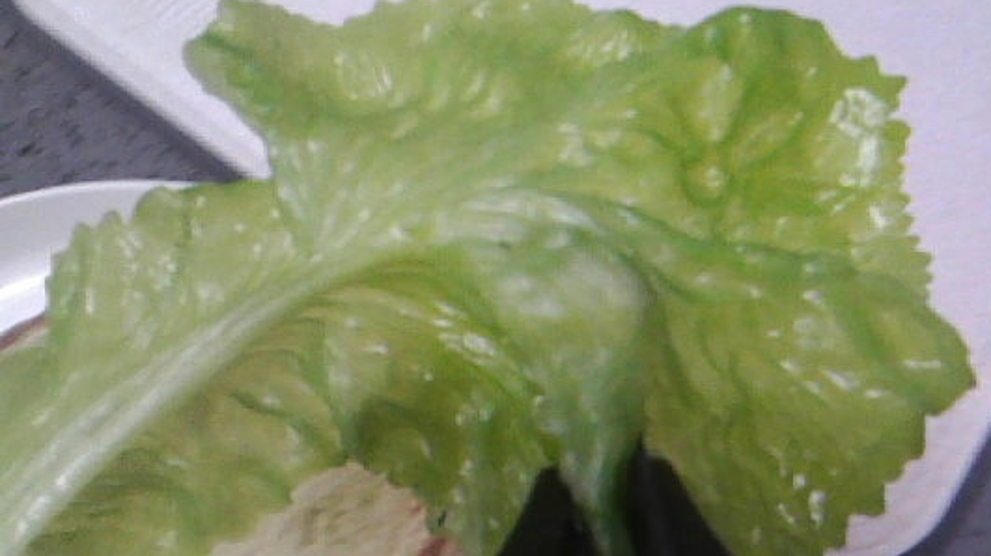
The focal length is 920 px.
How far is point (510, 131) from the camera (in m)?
0.132
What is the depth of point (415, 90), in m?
0.139
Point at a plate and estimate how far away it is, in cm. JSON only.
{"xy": [40, 221], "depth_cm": 22.5}
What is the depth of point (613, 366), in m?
0.111
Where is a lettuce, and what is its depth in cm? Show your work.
Location: (562, 232)
Edge pixels: (56, 263), (927, 293)
Apparent size = √((927 − 56)² + (293 − 263)²) = 872 px
Actual size ≈ 12.2 cm
Distance from the camera = focal length × actual size ÷ apparent size = 920 × 12.2 ÷ 872 = 12.9 cm
